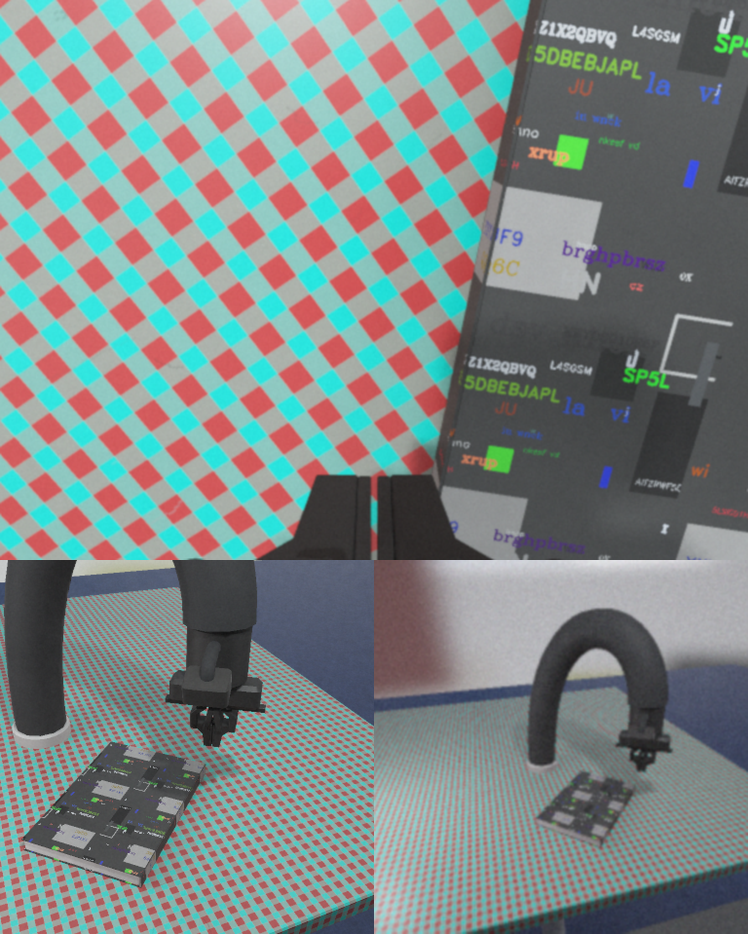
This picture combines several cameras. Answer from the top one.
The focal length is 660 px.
### How far off is the book @ column 620, row 294 from whoever took this picture, in centimetres? Just the number.
18.7

### How far off is the spot at pixel column 710, row 160 from whoever took this picture, in centimetres? Just the number.
17.8

### How far off is the spot at pixel column 117, row 300 from whoever took this picture, in centimetres? Just the number.
20.8

